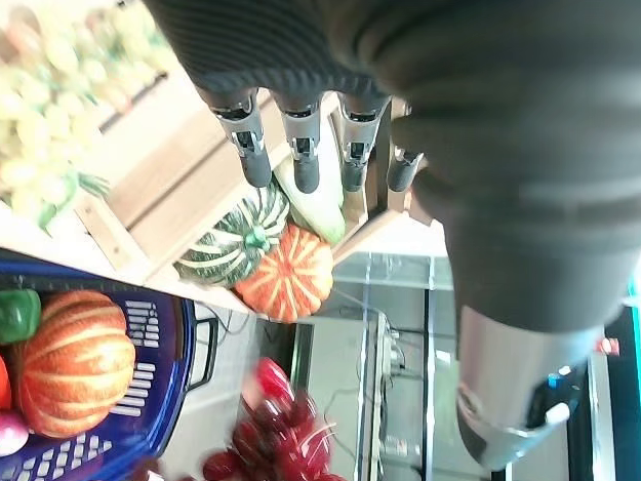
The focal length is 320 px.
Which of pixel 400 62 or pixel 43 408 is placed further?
pixel 43 408

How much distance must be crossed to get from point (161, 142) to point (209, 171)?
8.5 centimetres

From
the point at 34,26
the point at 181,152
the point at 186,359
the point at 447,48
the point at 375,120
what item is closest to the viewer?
the point at 447,48

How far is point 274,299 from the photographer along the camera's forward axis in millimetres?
648

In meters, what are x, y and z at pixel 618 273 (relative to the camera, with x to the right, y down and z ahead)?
(0.043, 0.005, 0.045)

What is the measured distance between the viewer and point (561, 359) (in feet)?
0.174

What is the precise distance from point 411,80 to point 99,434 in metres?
0.703

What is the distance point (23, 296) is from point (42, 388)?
0.447 feet

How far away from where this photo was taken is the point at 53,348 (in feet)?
1.517

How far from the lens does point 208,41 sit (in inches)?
2.49

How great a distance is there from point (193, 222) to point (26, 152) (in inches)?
6.44

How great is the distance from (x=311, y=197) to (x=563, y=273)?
493 millimetres

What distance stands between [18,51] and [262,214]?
0.284 m

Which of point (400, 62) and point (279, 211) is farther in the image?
point (279, 211)

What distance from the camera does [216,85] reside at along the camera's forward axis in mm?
79

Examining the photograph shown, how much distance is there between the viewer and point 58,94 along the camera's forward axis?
29.1 cm

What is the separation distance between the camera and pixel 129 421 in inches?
22.62

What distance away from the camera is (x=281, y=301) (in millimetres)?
650

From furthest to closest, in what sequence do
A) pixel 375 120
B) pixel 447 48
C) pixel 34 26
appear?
pixel 34 26 → pixel 375 120 → pixel 447 48

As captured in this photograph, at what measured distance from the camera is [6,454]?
43.4cm

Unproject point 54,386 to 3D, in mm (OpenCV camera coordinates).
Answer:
(-381, 210, 459)

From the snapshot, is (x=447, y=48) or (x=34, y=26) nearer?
(x=447, y=48)

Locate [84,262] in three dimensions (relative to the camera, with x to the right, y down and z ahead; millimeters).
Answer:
(-238, 23, 332)
